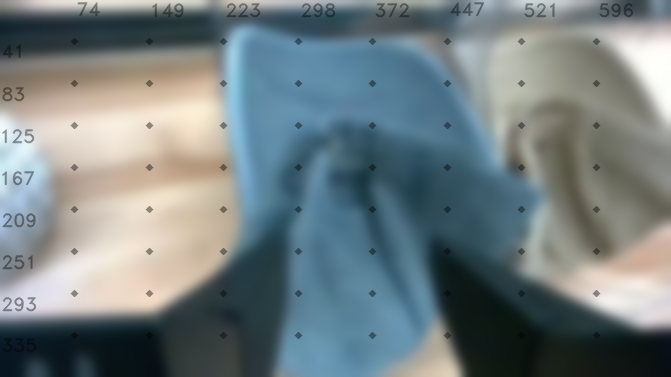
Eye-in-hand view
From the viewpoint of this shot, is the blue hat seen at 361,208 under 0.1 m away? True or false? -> false
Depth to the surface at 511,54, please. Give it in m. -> 0.334 m
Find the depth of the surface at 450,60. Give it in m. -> 0.324 m
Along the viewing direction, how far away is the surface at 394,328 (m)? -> 0.231 m
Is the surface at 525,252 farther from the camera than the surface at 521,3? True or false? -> false
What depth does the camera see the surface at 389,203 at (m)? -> 0.248 m
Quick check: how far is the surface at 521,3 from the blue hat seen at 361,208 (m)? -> 0.268 m
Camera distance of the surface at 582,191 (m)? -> 0.311 m
